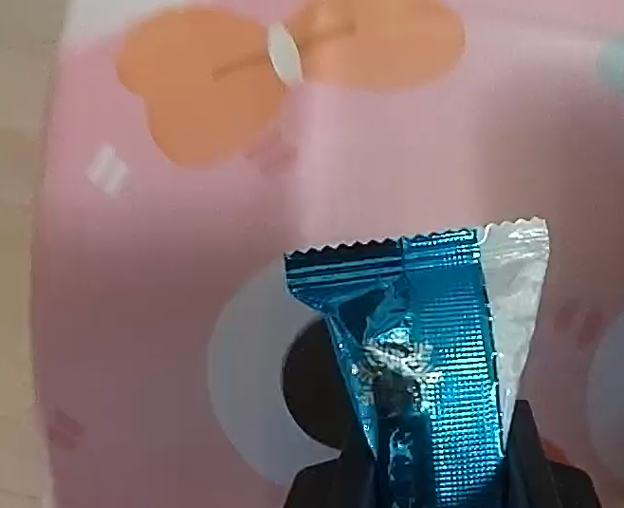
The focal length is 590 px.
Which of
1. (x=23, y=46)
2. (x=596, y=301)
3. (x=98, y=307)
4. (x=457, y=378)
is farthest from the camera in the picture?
(x=23, y=46)

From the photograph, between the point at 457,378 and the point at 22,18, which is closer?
the point at 457,378

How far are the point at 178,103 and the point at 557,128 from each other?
113 millimetres

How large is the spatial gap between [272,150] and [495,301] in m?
0.09

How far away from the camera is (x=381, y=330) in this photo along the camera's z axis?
10.1 cm

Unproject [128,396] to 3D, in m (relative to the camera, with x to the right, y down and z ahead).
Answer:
(-0.056, 0.041, 0.164)

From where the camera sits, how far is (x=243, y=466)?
0.16 m

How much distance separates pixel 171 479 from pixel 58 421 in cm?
4.2

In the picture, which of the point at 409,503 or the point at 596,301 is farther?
the point at 596,301

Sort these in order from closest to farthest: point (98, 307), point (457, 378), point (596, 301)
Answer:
point (457, 378) → point (596, 301) → point (98, 307)

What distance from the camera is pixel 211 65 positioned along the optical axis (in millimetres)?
171

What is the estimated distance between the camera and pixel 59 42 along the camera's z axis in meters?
0.18

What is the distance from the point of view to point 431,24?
16.3cm

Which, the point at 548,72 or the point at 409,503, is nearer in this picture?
the point at 409,503

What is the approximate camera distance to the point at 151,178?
17.0cm

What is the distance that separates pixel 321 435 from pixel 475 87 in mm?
108

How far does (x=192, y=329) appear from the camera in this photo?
163 millimetres

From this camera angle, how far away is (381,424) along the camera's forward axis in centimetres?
9.9

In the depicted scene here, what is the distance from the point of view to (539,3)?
0.522ft

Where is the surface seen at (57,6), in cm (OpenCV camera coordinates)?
(-48.4, -44.3, 92.7)

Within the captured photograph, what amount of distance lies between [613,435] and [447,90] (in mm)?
111

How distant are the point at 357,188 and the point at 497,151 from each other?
0.04 metres

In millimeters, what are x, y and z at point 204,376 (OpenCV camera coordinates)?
(-31, 34, 162)
